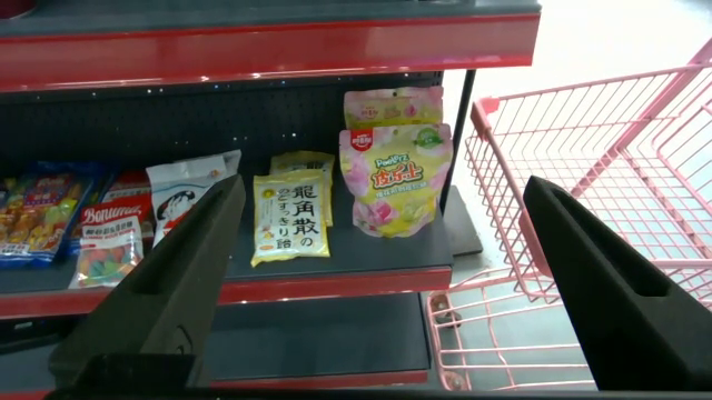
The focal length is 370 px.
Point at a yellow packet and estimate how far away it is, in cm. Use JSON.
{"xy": [290, 226], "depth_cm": 63.2}
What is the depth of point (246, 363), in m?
0.896
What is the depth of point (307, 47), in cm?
27.8
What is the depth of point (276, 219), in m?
0.641
